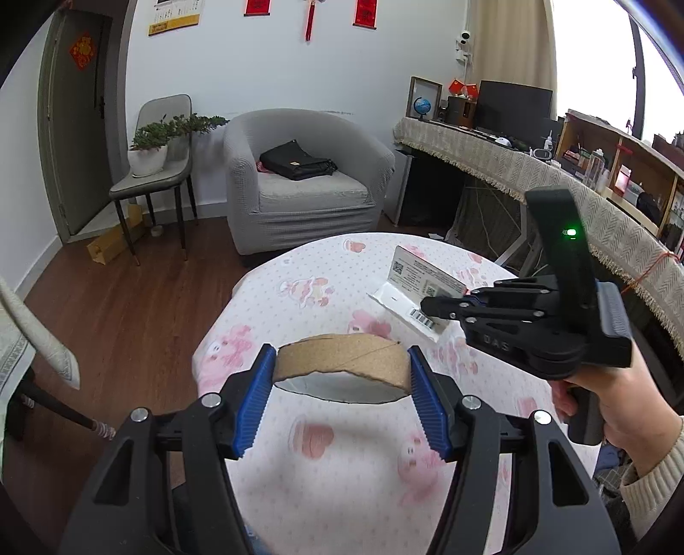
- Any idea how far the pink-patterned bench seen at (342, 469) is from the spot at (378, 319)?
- Looks like 16.4 centimetres.
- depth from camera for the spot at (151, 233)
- I'd say 131.8 centimetres.
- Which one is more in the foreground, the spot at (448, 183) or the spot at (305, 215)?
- That's the spot at (305, 215).
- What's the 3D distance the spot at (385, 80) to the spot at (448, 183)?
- Around 78.5 centimetres.
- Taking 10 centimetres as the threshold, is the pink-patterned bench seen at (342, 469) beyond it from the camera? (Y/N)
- Y
